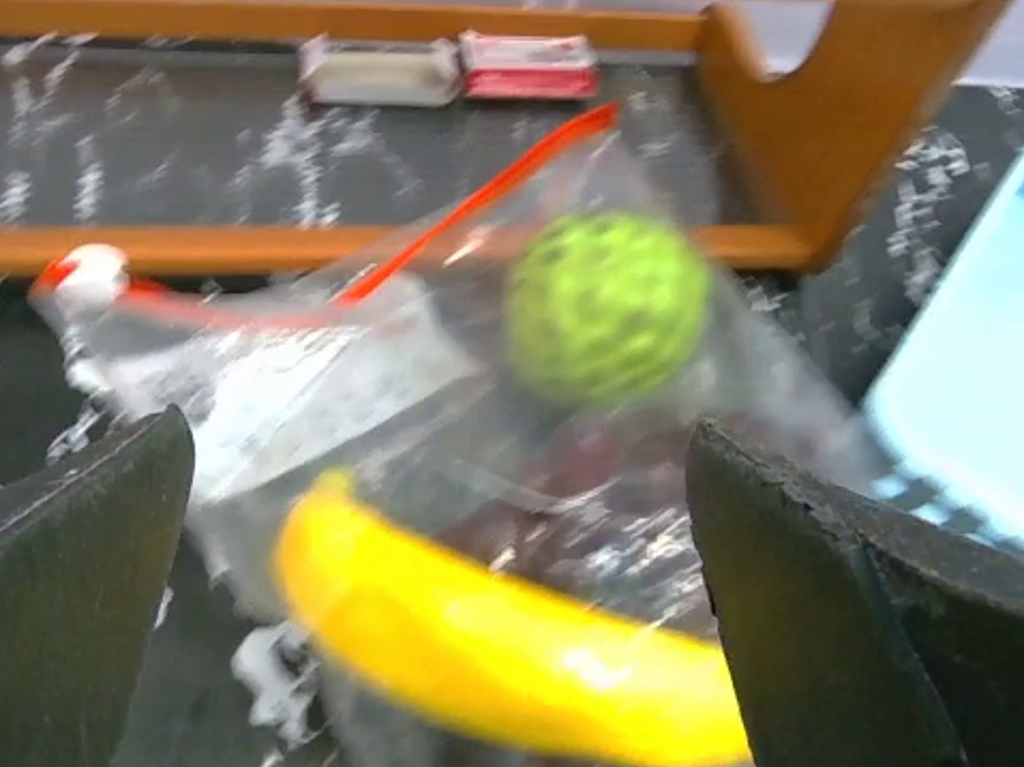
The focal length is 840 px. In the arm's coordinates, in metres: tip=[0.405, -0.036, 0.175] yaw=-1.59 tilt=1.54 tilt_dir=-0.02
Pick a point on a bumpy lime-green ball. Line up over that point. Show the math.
Bumpy lime-green ball: pixel (609, 294)
Spot straight below the gripper: (403, 593)
Offset right in the image ~ 0.069 m
Offset up in the image ~ 0.114 m
Image right, in the arm's axes = (cos(yaw), sin(yaw)) = (cos(-1.59), sin(-1.59)) = (-0.019, -1.000)
Image up, in the arm's axes = (-sin(yaw), cos(yaw)) = (1.000, -0.019)
Move = offset right * image right + offset up * image up = 0.069 * (-0.019, -1.000) + 0.114 * (1.000, -0.019) = (0.113, -0.071) m
Goal = tip + move = (0.405, -0.036) + (0.113, -0.071) = (0.518, -0.107) m
Distance to move = sqrt(0.113**2 + (-0.071)**2) = 0.133 m
Lined up before moving (within 0.02 m)? 0.133 >= 0.02, so no
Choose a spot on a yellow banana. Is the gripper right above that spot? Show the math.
Yellow banana: pixel (498, 658)
Spot straight below the gripper: (403, 593)
Offset right in the image ~ 0.023 m
Offset up in the image ~ -0.016 m
Image right, in the arm's axes = (cos(yaw), sin(yaw)) = (cos(-1.59), sin(-1.59)) = (-0.019, -1.000)
Image up, in the arm's axes = (-sin(yaw), cos(yaw)) = (1.000, -0.019)
Move = offset right * image right + offset up * image up = 0.023 * (-0.019, -1.000) + (-0.016) * (1.000, -0.019) = (-0.016, -0.023) m
Goal = tip + move = (0.405, -0.036) + (-0.016, -0.023) = (0.389, -0.059) m
Distance to move = sqrt((-0.016)**2 + (-0.023)**2) = 0.028 m
Lined up (within 0.02 m)? 0.028 >= 0.02, so no
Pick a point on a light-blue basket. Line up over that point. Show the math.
Light-blue basket: pixel (1007, 397)
Spot straight below the gripper: (403, 593)
Offset right in the image ~ 0.271 m
Offset up in the image ~ 0.129 m
Image right, in the arm's axes = (cos(yaw), sin(yaw)) = (cos(-1.59), sin(-1.59)) = (-0.019, -1.000)
Image up, in the arm's axes = (-sin(yaw), cos(yaw)) = (1.000, -0.019)
Move = offset right * image right + offset up * image up = 0.271 * (-0.019, -1.000) + 0.129 * (1.000, -0.019) = (0.124, -0.273) m
Goal = tip + move = (0.405, -0.036) + (0.124, -0.273) = (0.529, -0.309) m
Distance to move = sqrt(0.124**2 + (-0.273)**2) = 0.300 m
Lined up before moving (within 0.02 m)? 0.300 >= 0.02, so no
